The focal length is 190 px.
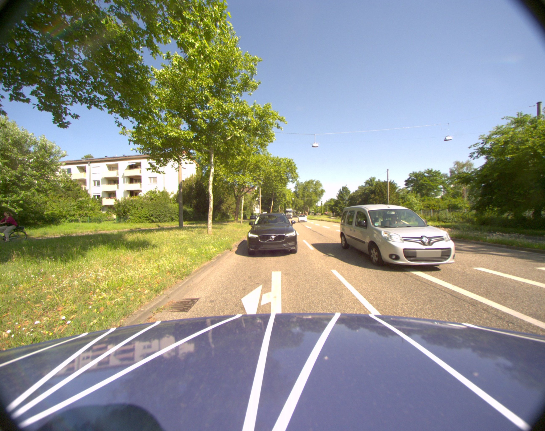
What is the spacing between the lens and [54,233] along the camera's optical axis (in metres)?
14.9

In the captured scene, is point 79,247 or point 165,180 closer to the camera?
point 79,247

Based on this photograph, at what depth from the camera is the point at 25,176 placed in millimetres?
14891

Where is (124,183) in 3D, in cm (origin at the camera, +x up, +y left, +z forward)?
(675, 2945, 3788)

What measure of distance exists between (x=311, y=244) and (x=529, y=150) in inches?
632

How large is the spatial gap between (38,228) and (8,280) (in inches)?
801

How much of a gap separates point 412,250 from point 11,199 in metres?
23.8

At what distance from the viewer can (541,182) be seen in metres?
12.4

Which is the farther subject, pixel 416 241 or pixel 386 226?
pixel 386 226

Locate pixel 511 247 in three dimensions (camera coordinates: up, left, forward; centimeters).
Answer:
(-110, -895, 718)

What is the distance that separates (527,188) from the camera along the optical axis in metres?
13.5

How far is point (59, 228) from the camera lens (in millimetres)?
16799

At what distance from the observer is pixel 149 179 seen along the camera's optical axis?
36780 mm

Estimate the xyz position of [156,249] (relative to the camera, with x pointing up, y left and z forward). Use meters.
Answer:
(-1.29, 4.84, 7.88)

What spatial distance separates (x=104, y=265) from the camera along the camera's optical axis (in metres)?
5.72

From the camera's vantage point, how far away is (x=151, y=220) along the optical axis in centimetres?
2674

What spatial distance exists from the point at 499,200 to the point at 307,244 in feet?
55.6

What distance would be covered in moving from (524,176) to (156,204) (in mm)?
37253

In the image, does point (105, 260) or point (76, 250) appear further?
point (76, 250)

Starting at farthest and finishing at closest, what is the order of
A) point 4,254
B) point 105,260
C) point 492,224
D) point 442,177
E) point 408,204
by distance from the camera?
point 442,177, point 408,204, point 492,224, point 4,254, point 105,260

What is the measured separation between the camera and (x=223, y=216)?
4775 cm

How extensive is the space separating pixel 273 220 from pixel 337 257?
306cm

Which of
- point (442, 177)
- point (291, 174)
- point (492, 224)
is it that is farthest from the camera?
point (442, 177)
